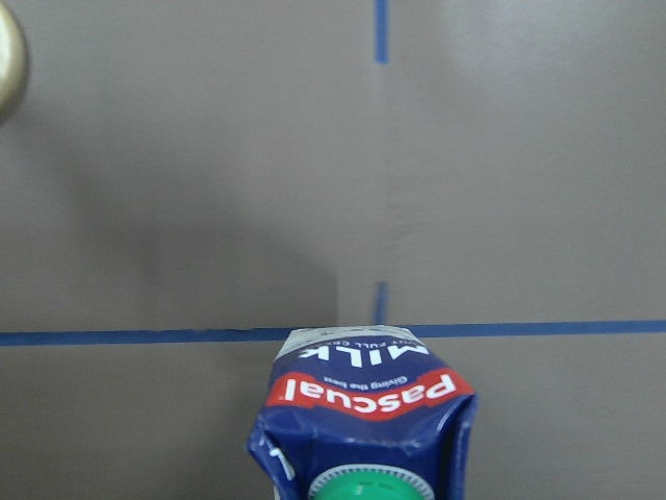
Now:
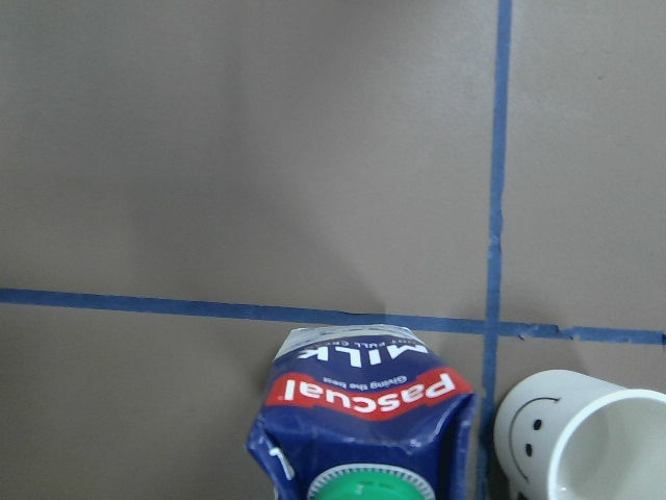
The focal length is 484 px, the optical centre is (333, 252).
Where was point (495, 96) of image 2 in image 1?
out of view
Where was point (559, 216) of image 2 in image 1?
out of view
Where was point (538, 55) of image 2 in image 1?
out of view
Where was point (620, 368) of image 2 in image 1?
out of view
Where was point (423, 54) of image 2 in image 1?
out of view
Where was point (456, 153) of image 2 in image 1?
out of view
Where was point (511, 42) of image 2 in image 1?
out of view
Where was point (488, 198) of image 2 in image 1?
out of view
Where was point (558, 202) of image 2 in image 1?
out of view
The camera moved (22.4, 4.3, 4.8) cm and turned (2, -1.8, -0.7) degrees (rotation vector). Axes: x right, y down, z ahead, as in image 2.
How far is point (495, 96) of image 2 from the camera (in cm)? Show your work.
Same point in image 1: out of view, so can't triangulate
Depth by eye ≈ 33.7 cm
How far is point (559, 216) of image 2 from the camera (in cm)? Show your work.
Same point in image 1: out of view, so can't triangulate
Depth by eye ≈ 33.3 cm
